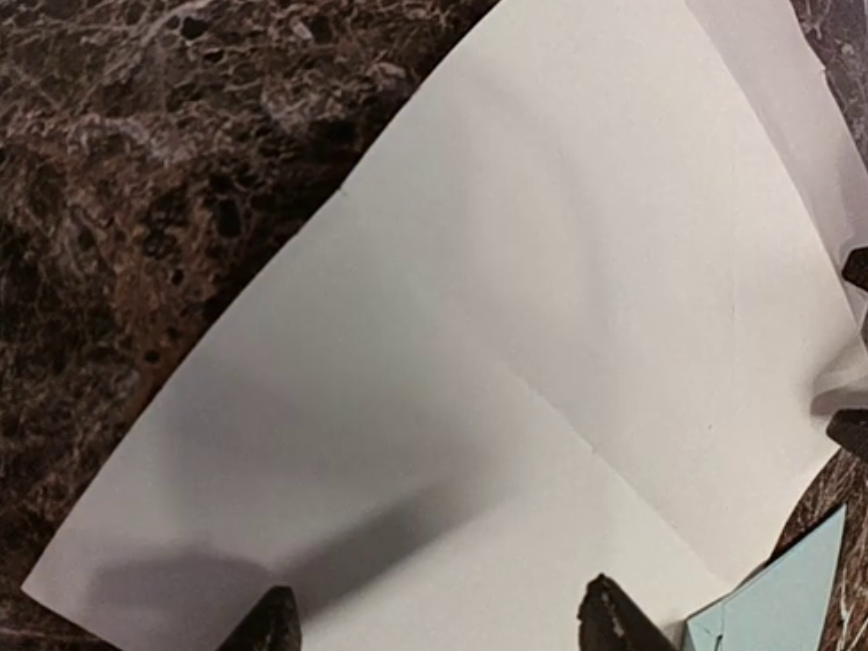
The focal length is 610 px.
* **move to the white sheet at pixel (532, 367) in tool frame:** Right by 2 cm, up by 3 cm and forward by 4 cm.
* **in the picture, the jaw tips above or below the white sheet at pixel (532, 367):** Below.
